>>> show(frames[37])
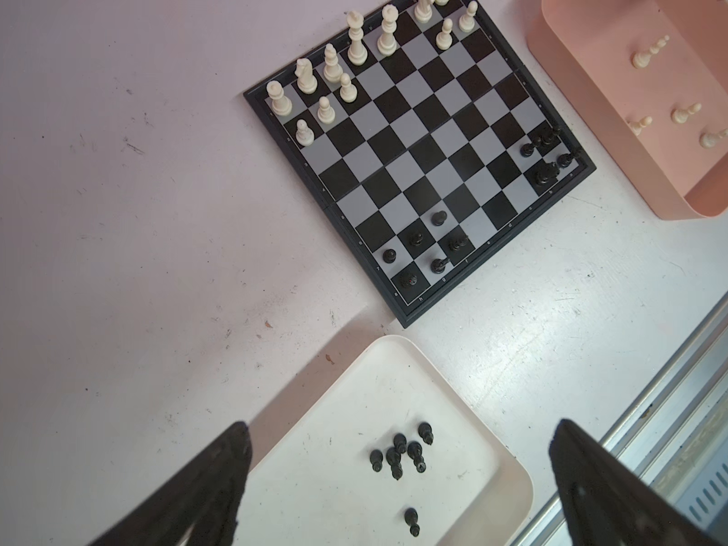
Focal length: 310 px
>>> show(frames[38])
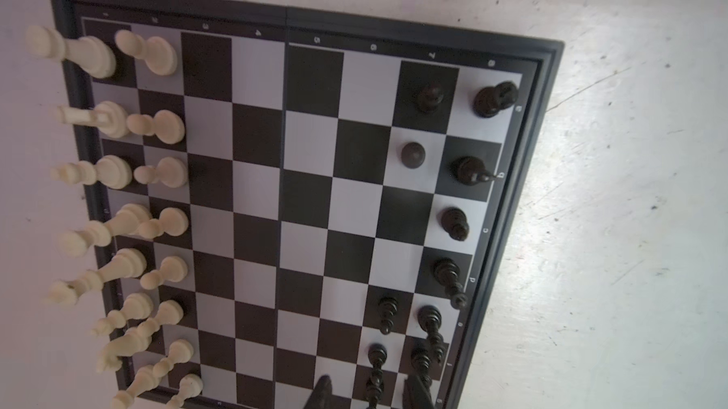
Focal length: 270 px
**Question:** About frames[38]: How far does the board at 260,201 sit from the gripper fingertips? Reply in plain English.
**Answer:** Straight-line range from the fingertips to the board at 260,201: 11.1 centimetres.

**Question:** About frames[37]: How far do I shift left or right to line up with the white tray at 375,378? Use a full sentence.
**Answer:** The lateral shift required before the jaws line up with the white tray at 375,378 is 1.9 centimetres to the left.

